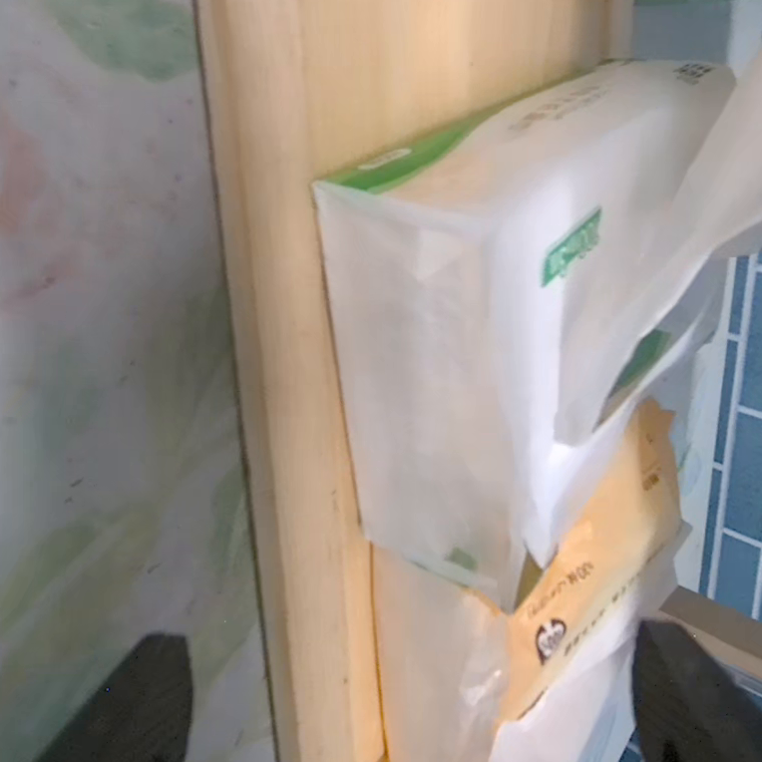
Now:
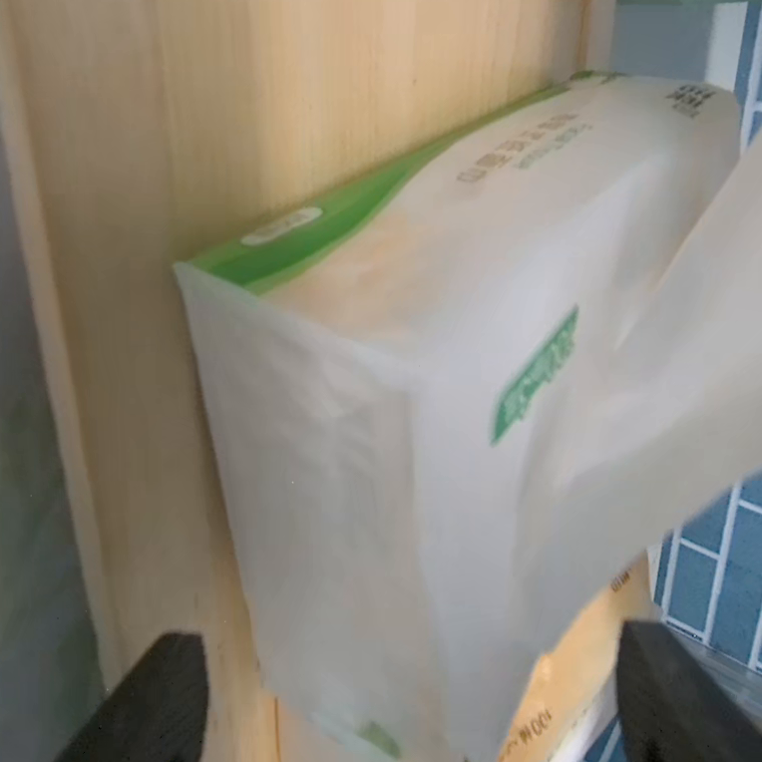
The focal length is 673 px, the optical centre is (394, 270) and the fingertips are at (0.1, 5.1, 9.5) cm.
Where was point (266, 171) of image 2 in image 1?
[369, 123]
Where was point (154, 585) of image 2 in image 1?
[292, 428]
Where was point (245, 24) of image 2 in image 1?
[356, 18]
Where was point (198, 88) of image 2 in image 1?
[325, 63]
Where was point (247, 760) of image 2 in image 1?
[350, 597]
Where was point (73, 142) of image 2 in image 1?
[253, 94]
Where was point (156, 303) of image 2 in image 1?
[300, 213]
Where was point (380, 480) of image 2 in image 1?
[464, 315]
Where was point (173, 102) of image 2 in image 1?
[311, 71]
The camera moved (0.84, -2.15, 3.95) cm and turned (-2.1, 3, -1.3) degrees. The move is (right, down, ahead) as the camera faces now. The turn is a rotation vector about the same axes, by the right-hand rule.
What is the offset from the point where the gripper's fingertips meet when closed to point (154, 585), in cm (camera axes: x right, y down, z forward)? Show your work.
Match in image 1: (292, 428)
Lens distortion: small
With the camera's turn undone = (292, 428) rotated by (2.1, -3, 1.3) degrees = (253, 401)
Disparity in y = 401 - 585 = -184 px
Pixels from centre = 401 - 270 = 131 px
Depth = (focal length · move down - pixels from centre · move ahead) / disparity = (673 · (-2.15) - 131 · 3.95) / (-184) = (-1446.95 - 517.45) / (-184) = -1964.4 / (-184) = 10.7 cm
Right of the camera ≈ -3.8 cm
Down from the camera ≈ 4.7 cm
Offset = (right, down, depth) - fingertips = (-3.8, 4.7, 10.7) - (0.1, 5.1, 9.5) = (-3.9, -0.4, 1.2) cm
Would closing now pinch that exact spot? maybe
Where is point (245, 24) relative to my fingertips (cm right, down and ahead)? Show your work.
Match in image 1: (356, 18)
Lens distortion: small
With the camera's turn undone = (356, 18) rotated by (2.1, -3, 1.3) degrees = (326, -13)
Disparity in x = 326 - 245 = 81 px
Pixels from centre = 326 - 394 = -68 px
Depth = (focal length · move right - pixels from centre · move ahead) / disparity = (673 · 0.84 - (-68) · 3.95) / 81 = (565.32 - (-268.6)) / 81 = 833.92 / 81 = 10.3 cm
Right of the camera ≈ -2.3 cm
Down from the camera ≈ -3.5 cm
Offset = (right, down, depth) - fingertips = (-2.3, -3.5, 10.3) - (0.1, 5.1, 9.5) = (-2.4, -8.6, 0.8) cm
Would closing now pinch that exact spot? no
